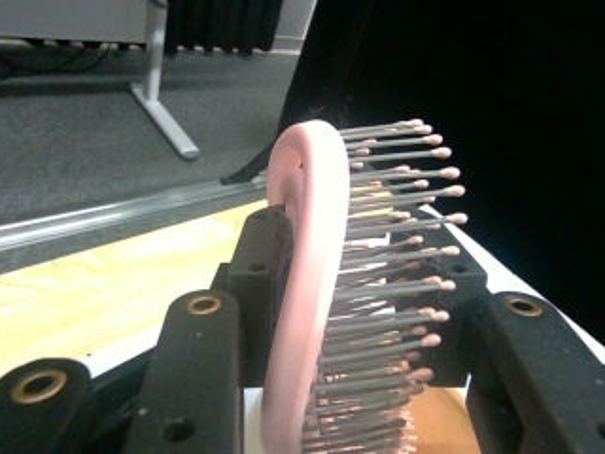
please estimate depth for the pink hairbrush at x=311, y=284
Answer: The camera is 6.7 centimetres from the pink hairbrush at x=311, y=284.
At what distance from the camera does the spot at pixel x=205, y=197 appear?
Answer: 134.6 centimetres or so.
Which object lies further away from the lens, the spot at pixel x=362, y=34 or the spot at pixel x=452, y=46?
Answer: The more distant is the spot at pixel x=362, y=34.
